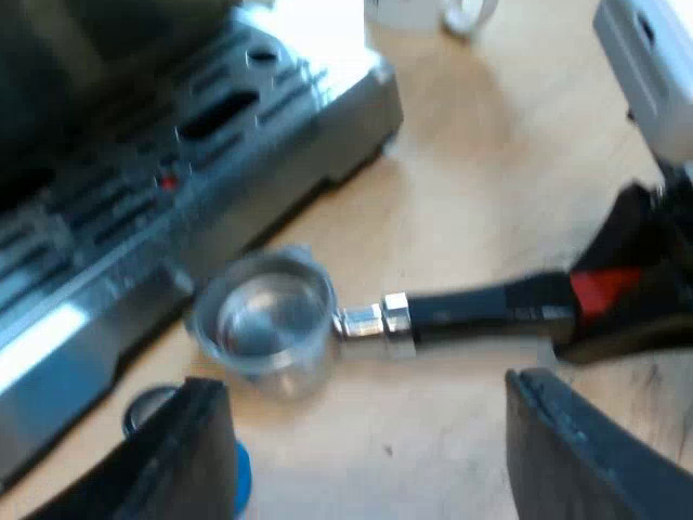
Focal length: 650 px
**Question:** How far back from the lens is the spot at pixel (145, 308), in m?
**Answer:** Relative to the camera, the spot at pixel (145, 308) sits at a depth of 0.297 metres.

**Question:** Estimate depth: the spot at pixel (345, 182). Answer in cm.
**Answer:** Looking through the camera, the spot at pixel (345, 182) is about 40.7 centimetres away.

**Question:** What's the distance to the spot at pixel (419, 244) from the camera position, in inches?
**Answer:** In camera coordinates, the spot at pixel (419, 244) has a depth of 14.8 inches.

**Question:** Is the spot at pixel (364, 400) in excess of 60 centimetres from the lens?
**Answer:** no

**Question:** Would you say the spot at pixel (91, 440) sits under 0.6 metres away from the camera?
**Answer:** yes

